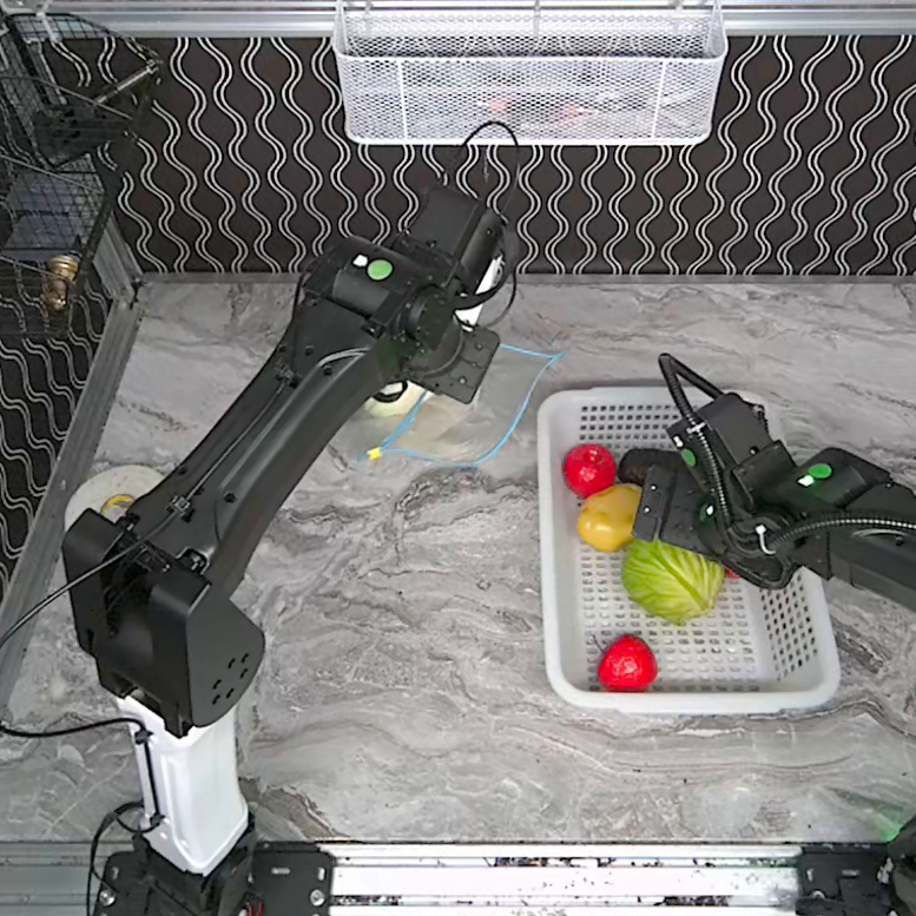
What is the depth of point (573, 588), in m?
0.934
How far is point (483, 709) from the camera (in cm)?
86.6
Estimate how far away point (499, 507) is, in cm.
100.8
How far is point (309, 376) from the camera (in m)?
0.523
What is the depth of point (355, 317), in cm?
54.5
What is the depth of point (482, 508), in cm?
100.5
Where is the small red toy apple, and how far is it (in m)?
(591, 469), 0.971 m
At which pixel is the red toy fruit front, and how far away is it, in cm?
(626, 664), 83.1 cm
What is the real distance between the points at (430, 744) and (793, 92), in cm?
83.6
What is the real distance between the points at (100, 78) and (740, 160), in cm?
78.5
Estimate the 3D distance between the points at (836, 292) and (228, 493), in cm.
97.4
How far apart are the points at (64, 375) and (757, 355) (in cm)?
89.4
